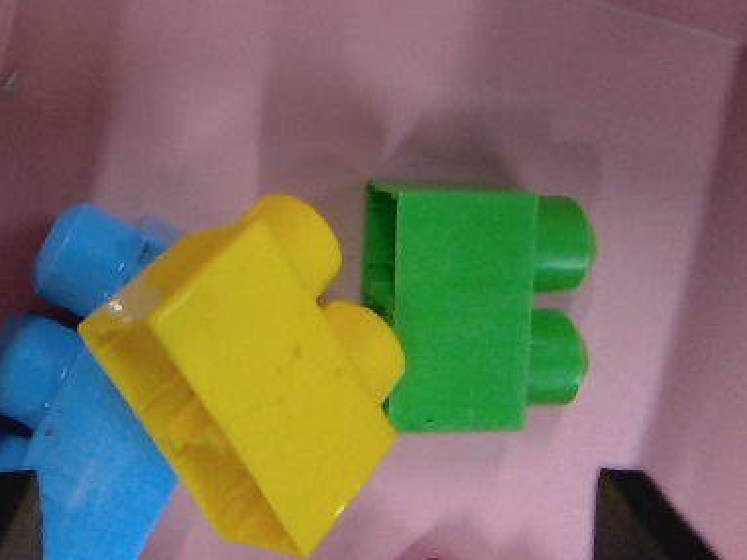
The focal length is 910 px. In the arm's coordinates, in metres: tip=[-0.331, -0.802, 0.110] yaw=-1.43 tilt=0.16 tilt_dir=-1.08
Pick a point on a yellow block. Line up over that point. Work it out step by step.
Yellow block: at (256, 388)
Where the gripper would land: (301, 435)
Offset right in the picture ≈ -0.010 m
Offset up in the picture ≈ 0.010 m
Picture right, in the arm's axes = (cos(yaw), sin(yaw)) = (cos(-1.43), sin(-1.43)) = (0.140, -0.990)
Picture up, in the arm's axes = (-sin(yaw), cos(yaw)) = (0.990, 0.140)
Move = offset right * picture right + offset up * picture up = -0.010 * (0.140, -0.990) + 0.010 * (0.990, 0.140) = (0.009, 0.011) m
Target = tip + move = (-0.331, -0.802) + (0.009, 0.011) = (-0.322, -0.791) m
Distance to move = sqrt(0.009^2 + 0.011^2) = 0.014 m
Lined up to begin with (within 0.02 m)? 0.014 < 0.02, so yes
